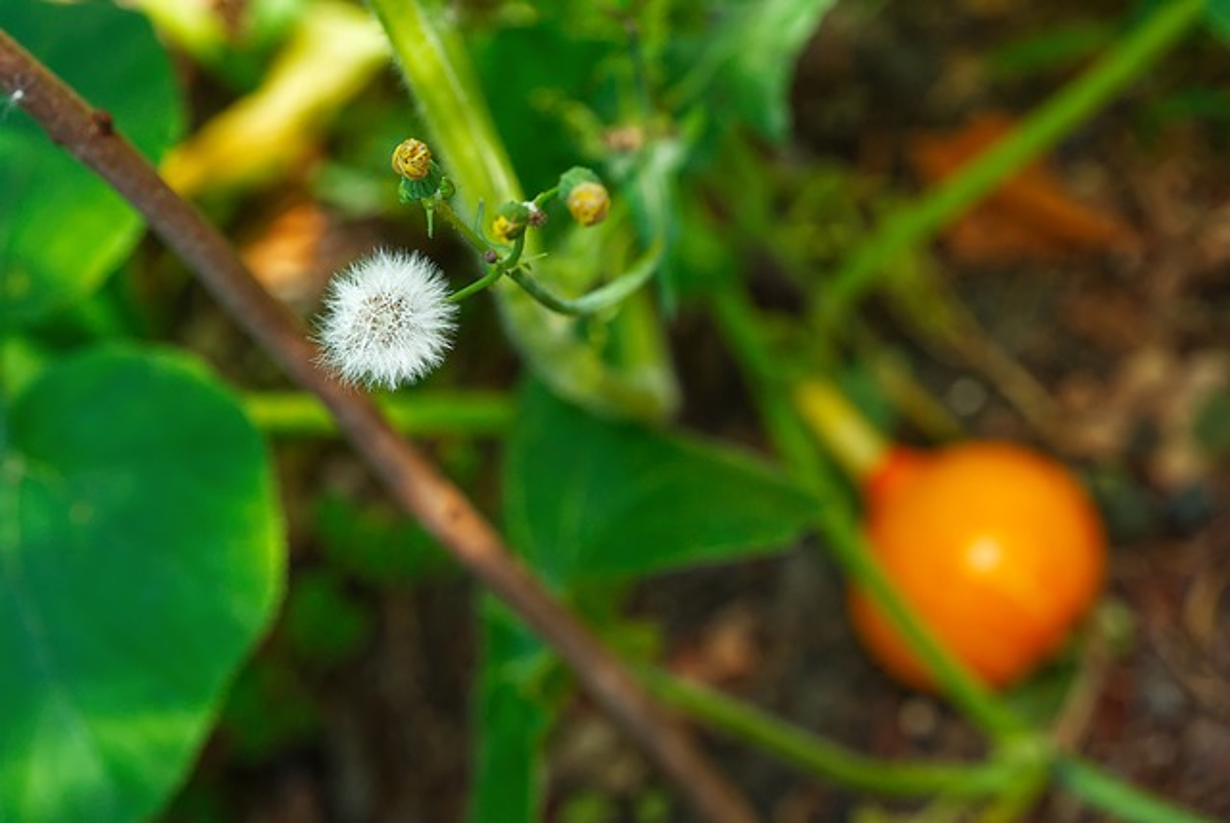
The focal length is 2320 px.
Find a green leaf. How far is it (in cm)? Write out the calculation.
Position in the image: (635, 497)
Opposite edges: (504, 477), (811, 520)
Apparent span = sqrt((811 - 504)^2 + (520 - 477)^2) = 310 px
Actual span ≈ 8.5 cm
Depth = focal length * actual span / apparent span = 2320 * 8.5 / 310 = 63.6 cm
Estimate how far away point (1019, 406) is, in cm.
73.7
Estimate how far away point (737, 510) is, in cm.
62.4
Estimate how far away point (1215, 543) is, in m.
0.707
